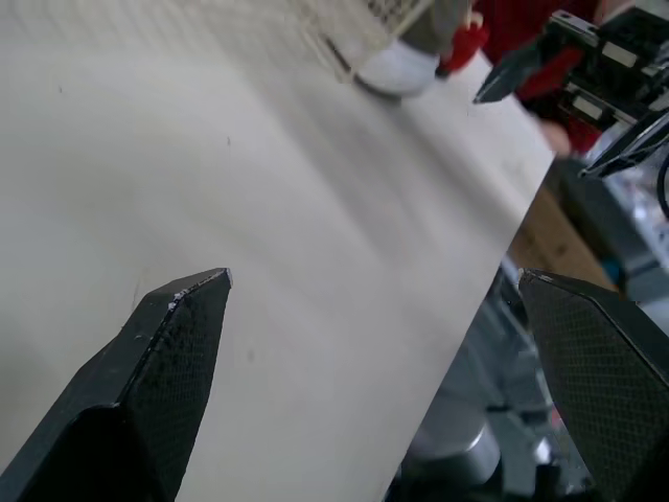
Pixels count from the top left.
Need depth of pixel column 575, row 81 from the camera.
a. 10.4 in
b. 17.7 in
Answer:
a. 10.4 in
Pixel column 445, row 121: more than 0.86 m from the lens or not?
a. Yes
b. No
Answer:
b. No
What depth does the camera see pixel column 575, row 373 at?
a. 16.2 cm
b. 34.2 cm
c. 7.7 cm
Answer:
c. 7.7 cm
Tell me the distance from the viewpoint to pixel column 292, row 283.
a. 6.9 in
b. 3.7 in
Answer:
a. 6.9 in
